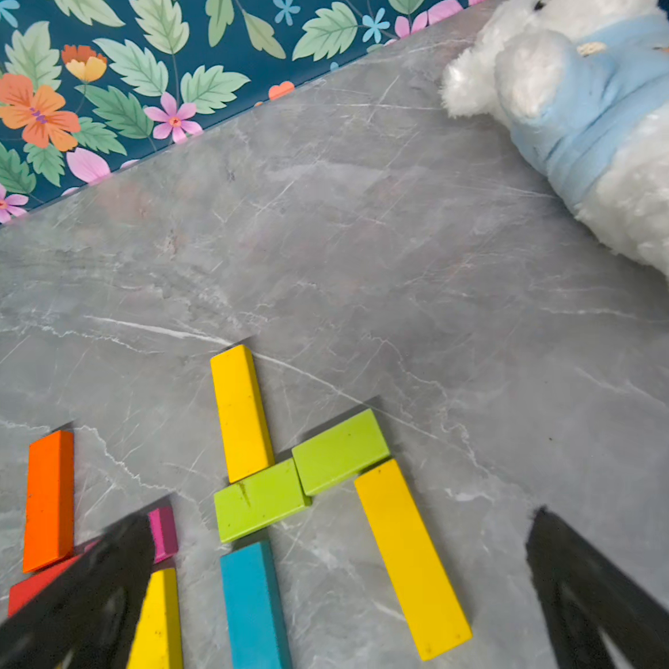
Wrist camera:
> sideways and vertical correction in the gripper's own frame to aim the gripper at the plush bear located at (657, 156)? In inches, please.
6.5 in right, 2.7 in up.
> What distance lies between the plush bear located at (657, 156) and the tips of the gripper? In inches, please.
9.1 in.
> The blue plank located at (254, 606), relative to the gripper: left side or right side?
Left.
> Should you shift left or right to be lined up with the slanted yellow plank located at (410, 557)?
Right.
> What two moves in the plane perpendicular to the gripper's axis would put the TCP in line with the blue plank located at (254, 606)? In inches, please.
1.7 in left, 6.3 in down.
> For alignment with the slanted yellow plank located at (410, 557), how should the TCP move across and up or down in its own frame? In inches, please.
1.9 in right, 4.9 in down.
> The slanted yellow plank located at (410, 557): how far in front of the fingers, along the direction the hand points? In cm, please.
7.8 cm.
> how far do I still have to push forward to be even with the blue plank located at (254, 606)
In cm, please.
7.2 cm.
